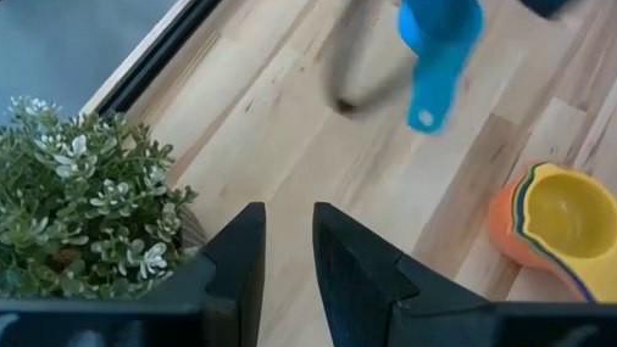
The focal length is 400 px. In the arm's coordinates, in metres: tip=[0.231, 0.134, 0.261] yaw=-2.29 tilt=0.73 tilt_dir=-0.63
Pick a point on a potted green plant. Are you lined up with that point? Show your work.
Potted green plant: pixel (6, 218)
Spot straight below the gripper: (295, 282)
Error right in the picture ≈ -0.123 m
Error up in the picture ≈ 0.015 m
Picture right, in the arm's axes = (cos(yaw), sin(yaw)) = (cos(-2.29), sin(-2.29)) = (-0.659, -0.752)
Picture up, in the arm's axes = (-sin(yaw), cos(yaw)) = (0.752, -0.659)
Move = error right × picture right + error up × picture up = -0.123 × (-0.659, -0.752) + 0.015 × (0.752, -0.659) = (0.092, 0.083) m
New position = tip + move = (0.231, 0.134) + (0.092, 0.083) = (0.323, 0.217) m
Length of the move = √(0.092² + 0.083²) = 0.124 m
Lined up (within 0.02 m)? 0.124 ≥ 0.02, so no
